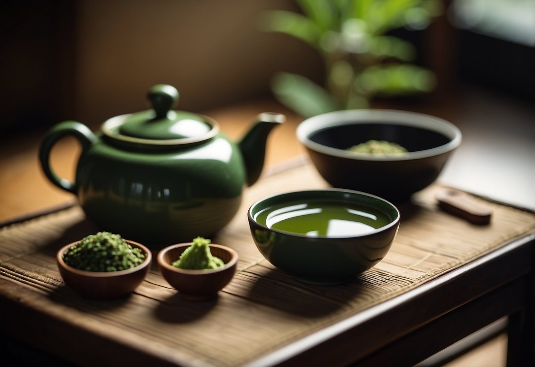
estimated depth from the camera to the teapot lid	77 cm.
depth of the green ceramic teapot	73 cm.
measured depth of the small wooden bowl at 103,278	65 cm.
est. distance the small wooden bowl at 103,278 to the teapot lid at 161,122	16 cm.
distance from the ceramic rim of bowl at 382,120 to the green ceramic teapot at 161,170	25 cm.
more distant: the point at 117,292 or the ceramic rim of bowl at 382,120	The ceramic rim of bowl at 382,120.
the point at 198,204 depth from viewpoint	74 cm.
